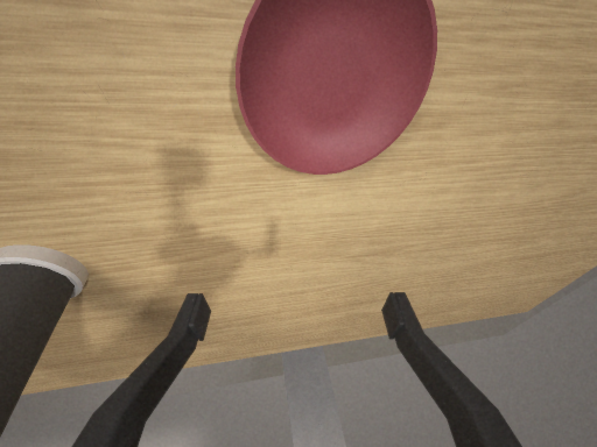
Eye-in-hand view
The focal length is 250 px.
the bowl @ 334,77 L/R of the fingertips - right
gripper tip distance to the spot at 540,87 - 32cm
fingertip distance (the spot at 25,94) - 24cm
